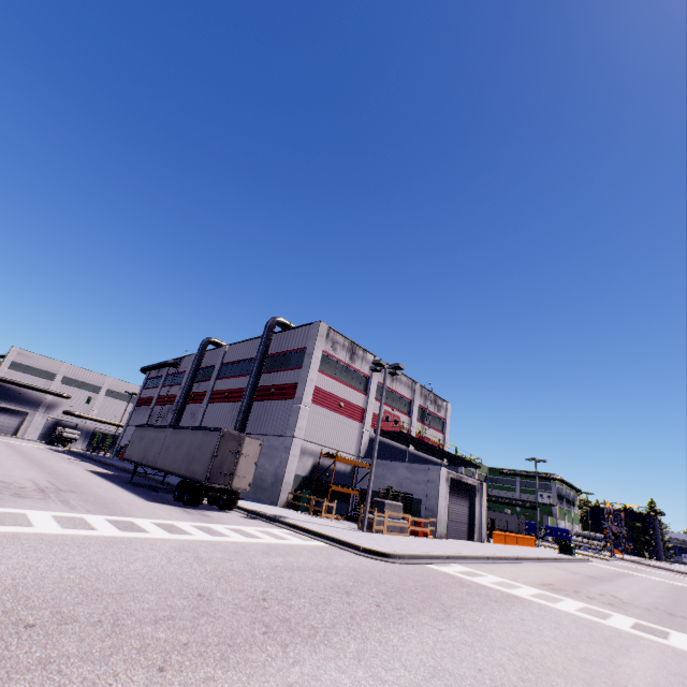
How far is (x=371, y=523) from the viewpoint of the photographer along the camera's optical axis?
19.8m

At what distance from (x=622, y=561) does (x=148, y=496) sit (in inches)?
2675

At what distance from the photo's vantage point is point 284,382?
30000mm

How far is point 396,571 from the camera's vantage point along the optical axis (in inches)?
460

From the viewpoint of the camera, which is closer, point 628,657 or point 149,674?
point 149,674

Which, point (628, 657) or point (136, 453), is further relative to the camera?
point (136, 453)

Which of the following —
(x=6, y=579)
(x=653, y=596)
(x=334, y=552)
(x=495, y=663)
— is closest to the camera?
(x=6, y=579)

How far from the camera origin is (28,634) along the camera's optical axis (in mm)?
3965

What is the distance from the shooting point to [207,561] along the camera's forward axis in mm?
8336

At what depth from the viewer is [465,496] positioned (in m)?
29.2

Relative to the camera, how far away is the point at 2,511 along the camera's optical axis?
30.2ft

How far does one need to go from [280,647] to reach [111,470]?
33.3 metres

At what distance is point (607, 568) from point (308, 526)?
33641 mm

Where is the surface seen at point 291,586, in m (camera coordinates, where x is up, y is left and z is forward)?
(-5.47, 1.17, 7.72)

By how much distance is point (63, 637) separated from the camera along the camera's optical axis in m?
4.06

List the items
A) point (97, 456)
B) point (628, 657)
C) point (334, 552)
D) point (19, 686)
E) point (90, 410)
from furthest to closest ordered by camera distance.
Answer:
point (90, 410) → point (97, 456) → point (334, 552) → point (628, 657) → point (19, 686)

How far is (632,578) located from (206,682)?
124 ft

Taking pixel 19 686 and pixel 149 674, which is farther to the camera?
pixel 149 674

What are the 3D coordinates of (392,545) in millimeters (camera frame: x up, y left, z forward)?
(-9324, -2251, 15828)

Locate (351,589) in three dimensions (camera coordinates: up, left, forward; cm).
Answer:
(-603, -20, 841)

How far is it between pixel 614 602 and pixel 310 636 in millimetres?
15878

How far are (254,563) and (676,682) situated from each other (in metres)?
9.13

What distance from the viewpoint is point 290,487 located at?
25.2m
